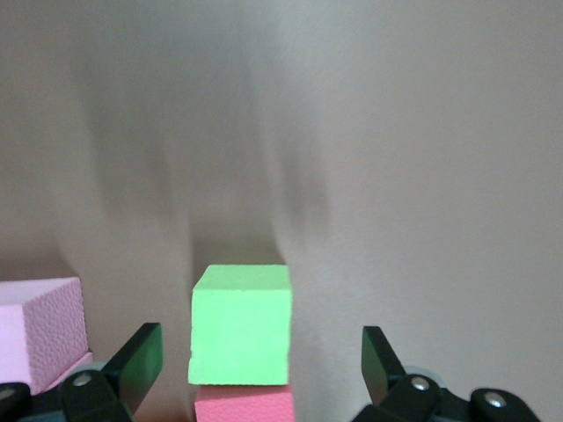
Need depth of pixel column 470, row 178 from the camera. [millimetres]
254 millimetres
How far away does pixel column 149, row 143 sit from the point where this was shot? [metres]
0.246 metres
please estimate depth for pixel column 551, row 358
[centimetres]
26.8 centimetres
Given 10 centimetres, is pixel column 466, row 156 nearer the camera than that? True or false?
false
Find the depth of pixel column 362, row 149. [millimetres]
250 millimetres
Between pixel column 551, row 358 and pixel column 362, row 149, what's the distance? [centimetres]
22.4 centimetres
